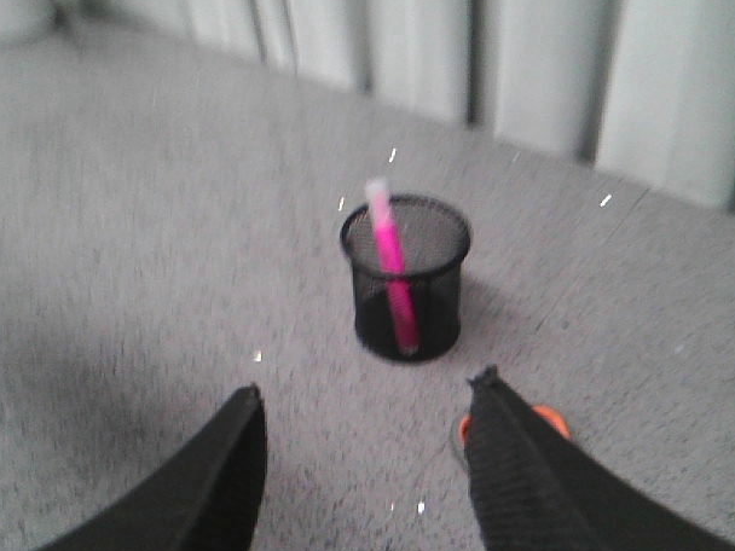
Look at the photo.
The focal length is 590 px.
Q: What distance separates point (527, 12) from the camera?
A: 0.555 m.
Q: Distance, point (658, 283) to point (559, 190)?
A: 0.141 m.
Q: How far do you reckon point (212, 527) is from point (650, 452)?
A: 0.366 m.
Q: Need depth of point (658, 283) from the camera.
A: 0.479 m.
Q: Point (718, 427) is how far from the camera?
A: 0.384 m.
